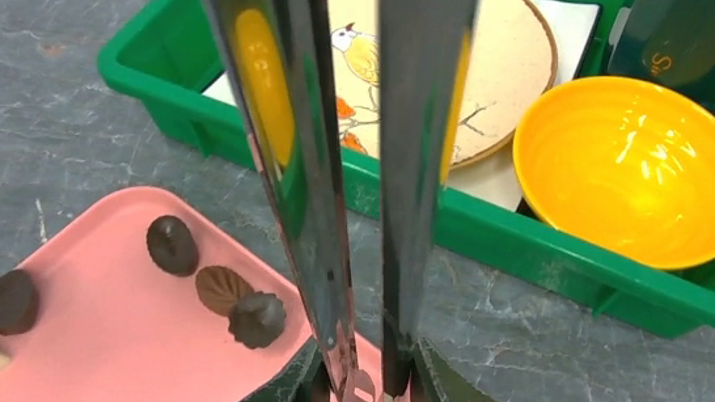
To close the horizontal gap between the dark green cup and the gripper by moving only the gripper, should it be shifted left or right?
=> right
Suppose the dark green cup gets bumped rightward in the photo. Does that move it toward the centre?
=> no
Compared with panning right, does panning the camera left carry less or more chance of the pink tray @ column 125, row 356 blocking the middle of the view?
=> more
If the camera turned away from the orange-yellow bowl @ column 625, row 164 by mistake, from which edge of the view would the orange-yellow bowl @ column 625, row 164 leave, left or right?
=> right
